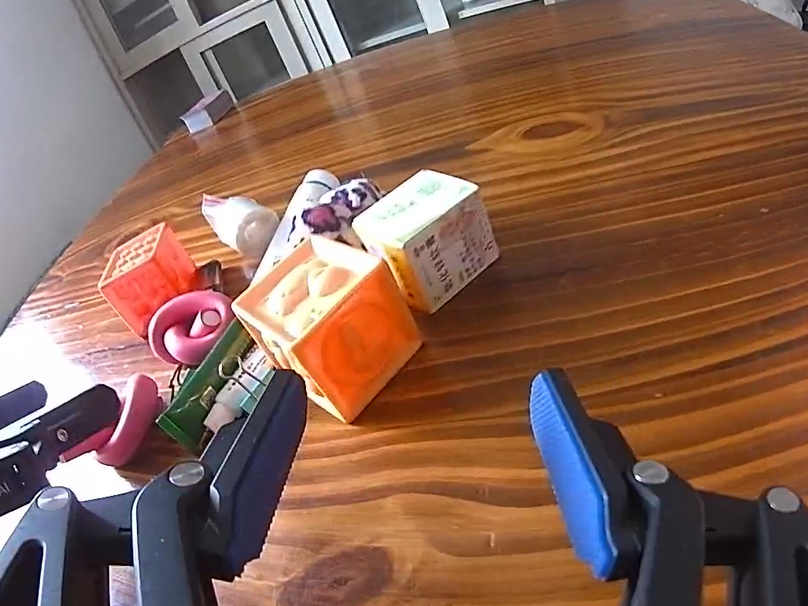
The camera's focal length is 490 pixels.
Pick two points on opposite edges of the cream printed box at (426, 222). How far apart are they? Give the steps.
Real size ≈ 6.1 cm
Edge pixels: (399, 186), (470, 281)
Apparent size = √((470 − 399)² + (281 − 186)²) = 119 px
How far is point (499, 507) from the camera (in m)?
0.152
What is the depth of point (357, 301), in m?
0.191
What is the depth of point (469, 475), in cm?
16.6
